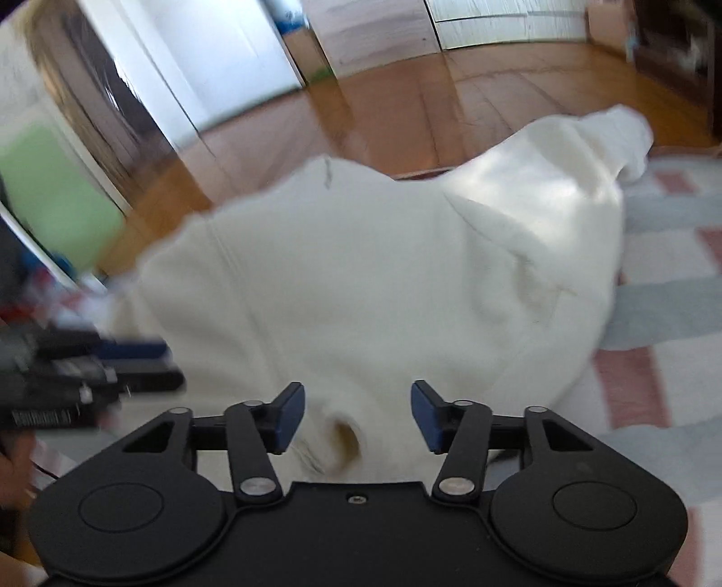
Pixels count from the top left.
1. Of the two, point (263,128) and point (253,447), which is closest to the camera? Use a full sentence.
Depth-wise, of point (263,128) and point (253,447), the nearer is point (253,447).
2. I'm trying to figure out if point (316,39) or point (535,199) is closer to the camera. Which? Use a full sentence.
Weighing point (316,39) against point (535,199) for camera distance, the nearer is point (535,199).
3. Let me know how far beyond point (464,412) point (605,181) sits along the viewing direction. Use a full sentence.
Relative to point (464,412), point (605,181) is further back by 17.4 centimetres.
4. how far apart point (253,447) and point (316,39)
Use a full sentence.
The 3D distance between point (253,447) and point (316,39) comes to 150.4 centimetres.
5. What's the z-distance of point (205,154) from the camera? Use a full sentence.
The distance from the camera to point (205,154) is 108.3 centimetres.
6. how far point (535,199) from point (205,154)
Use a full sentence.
The 3D distance between point (535,199) and point (205,154) comes to 119.3 centimetres.
